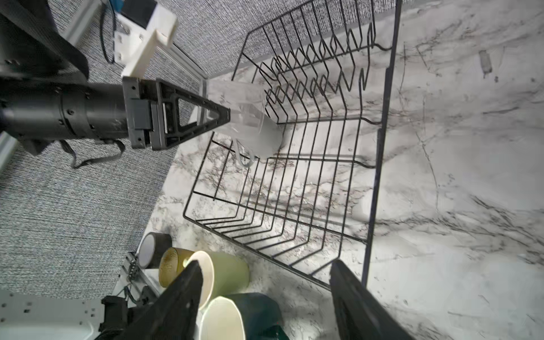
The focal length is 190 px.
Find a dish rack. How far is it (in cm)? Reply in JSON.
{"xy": [286, 208], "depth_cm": 38.6}
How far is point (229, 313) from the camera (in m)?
0.291
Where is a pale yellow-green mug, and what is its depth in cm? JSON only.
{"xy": [225, 271], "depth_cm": 33.1}
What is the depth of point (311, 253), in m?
0.324
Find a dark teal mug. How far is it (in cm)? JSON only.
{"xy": [240, 316], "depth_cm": 24.4}
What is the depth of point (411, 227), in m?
0.260
